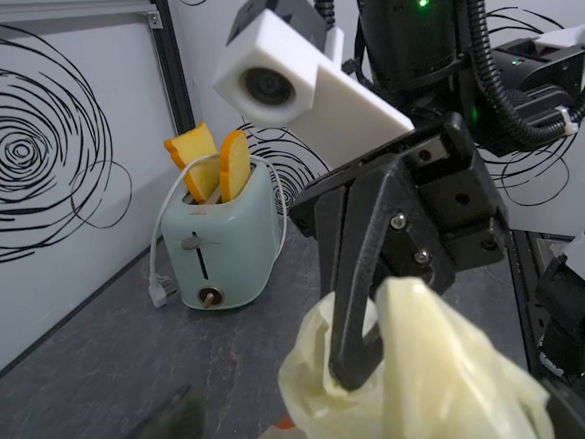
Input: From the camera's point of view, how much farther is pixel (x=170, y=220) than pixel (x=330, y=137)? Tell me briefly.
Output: That's about 38.7 centimetres.
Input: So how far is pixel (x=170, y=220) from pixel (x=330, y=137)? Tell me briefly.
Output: Looks like 43.1 centimetres.
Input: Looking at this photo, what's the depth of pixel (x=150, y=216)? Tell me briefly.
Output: Roughly 85.6 centimetres from the viewpoint.
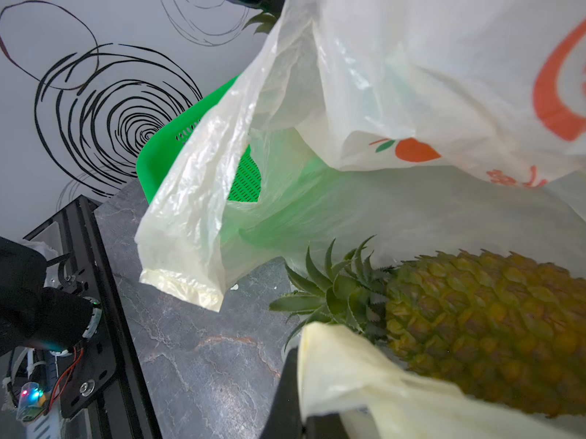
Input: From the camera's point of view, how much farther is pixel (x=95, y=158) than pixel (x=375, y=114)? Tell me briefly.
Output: That's about 44.1 centimetres.
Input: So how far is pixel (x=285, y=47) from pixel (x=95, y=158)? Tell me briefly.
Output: Looks like 60.0 centimetres.
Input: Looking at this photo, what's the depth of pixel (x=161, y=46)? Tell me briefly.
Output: Roughly 50.8 centimetres from the viewpoint.
